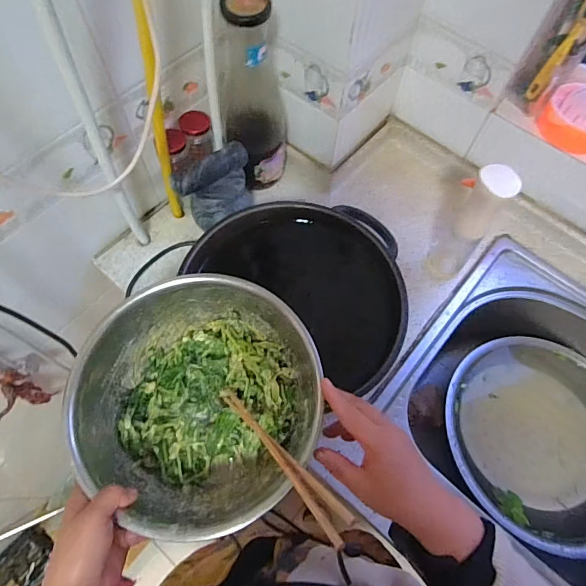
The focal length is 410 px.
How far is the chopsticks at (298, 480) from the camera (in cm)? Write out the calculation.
Endpoints: (228, 390), (344, 544)
Actual size: about 18.6 cm
Size in the image = sqrt((344 - 228)^2 + (544 - 390)^2) = 193 px
Distance from the camera = focal length * actual size / size in the image = 410 * 18.6 / 193 = 39.5 cm
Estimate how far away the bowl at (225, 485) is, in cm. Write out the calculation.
Endpoints: (192, 274), (192, 542)
Actual size: about 29.3 cm
Size in the image = 542 - 274 = 268 px
Distance from the camera = focal length * actual size / size in the image = 410 * 29.3 / 268 = 44.8 cm
